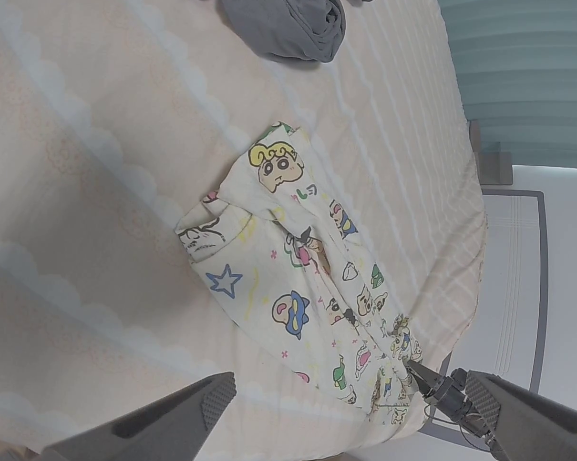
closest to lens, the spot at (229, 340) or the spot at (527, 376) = spot at (229, 340)
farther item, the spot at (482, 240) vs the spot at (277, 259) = spot at (482, 240)
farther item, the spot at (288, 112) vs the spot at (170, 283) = spot at (288, 112)
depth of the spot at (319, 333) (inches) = 9.8
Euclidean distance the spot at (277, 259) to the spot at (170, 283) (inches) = 3.3
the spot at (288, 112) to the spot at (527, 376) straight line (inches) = 50.1
